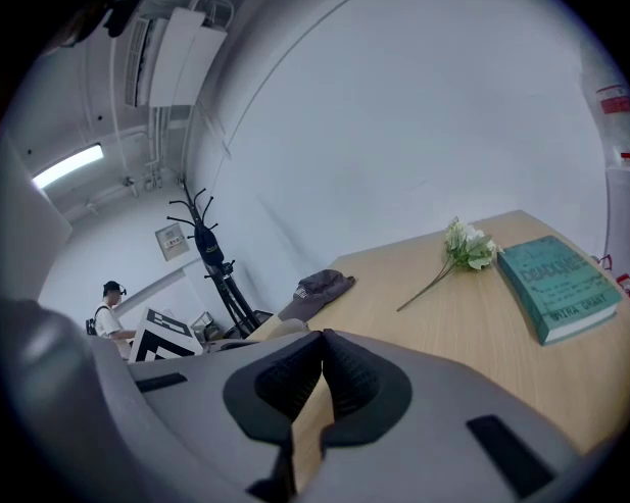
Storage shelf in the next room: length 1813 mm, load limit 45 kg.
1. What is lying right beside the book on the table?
A stem of white flowers with green leaves is lying next to the book.
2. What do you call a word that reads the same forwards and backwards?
A palindrome
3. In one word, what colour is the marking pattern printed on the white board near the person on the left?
Black
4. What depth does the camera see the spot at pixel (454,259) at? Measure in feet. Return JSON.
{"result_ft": 1.2}
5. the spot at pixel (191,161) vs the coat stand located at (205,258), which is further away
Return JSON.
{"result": "spot at pixel (191,161)"}
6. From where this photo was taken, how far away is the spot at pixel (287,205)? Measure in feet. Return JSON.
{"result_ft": 4.1}
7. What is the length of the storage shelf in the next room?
The storage shelf is 1813 mm long.
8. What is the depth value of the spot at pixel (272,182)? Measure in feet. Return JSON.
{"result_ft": 4.1}
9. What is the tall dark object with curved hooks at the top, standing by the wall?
It is a coat stand.
